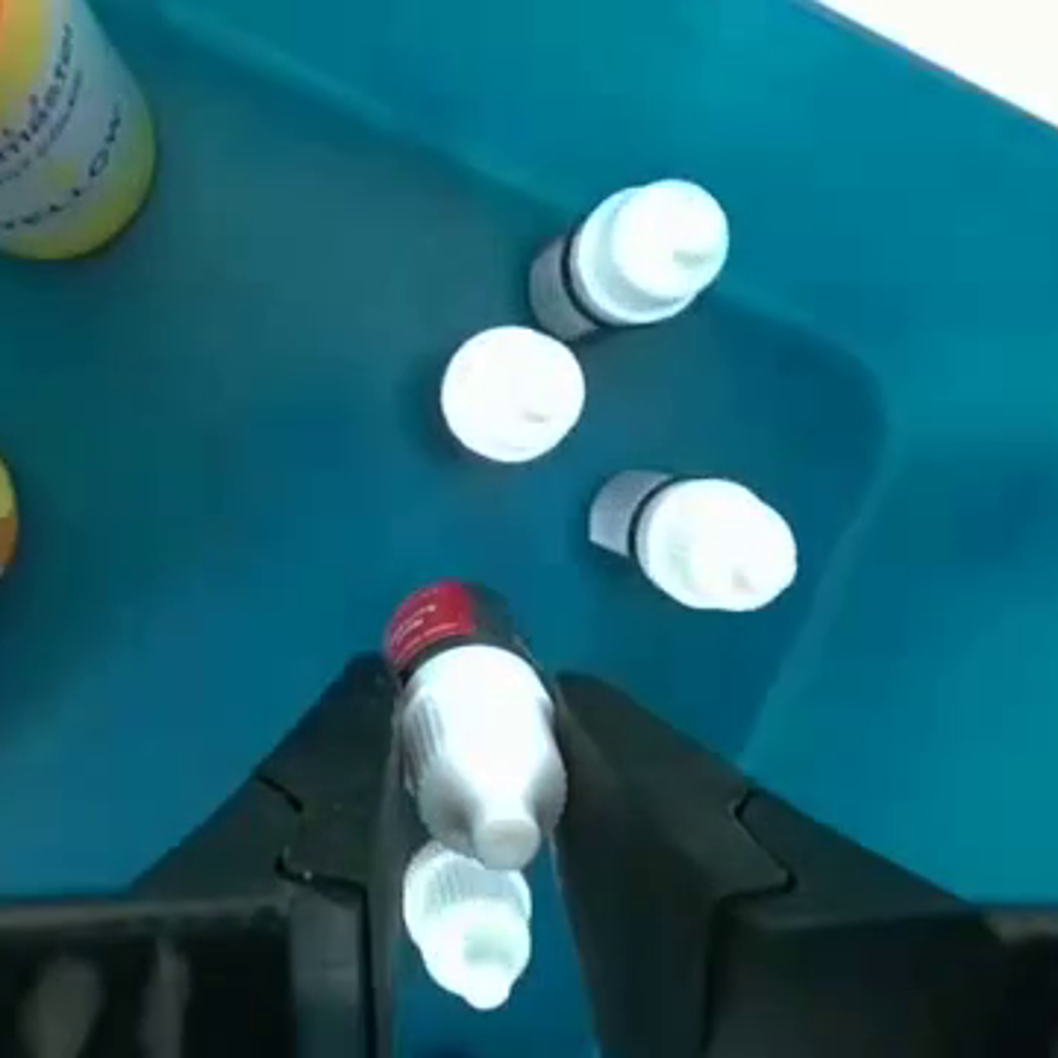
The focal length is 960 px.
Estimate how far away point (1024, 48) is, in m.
0.159
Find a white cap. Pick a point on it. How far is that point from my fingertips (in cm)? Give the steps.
Where the fingertips would meet: at (487, 704), depth: about 11.0 cm
White cap: at (512, 377), depth: about 12.1 cm
Ahead = object depth - fingertip depth = 12.1 - 11.0 = 1.1 cm
Right of the fingertips: about 0.4 cm
Down from the fingertips: about -3.9 cm
Distance = sqrt(ahead^2 + right^2 + down^2) = sqrt(1.1^2 + 0.4^2 + (-3.9)^2) = 4.1 cm
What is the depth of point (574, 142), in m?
0.141
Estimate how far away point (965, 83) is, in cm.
9.5
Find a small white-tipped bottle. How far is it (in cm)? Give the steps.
Position in the image: (636, 263)
Opposite edges: (612, 195), (644, 323)
Apparent span = sqrt((644 - 612)^2 + (323 - 195)^2) = 132 px
True span: about 1.7 cm
Distance = focal length * true span / apparent span = 960 * 1.7 / 132 = 12.4 cm
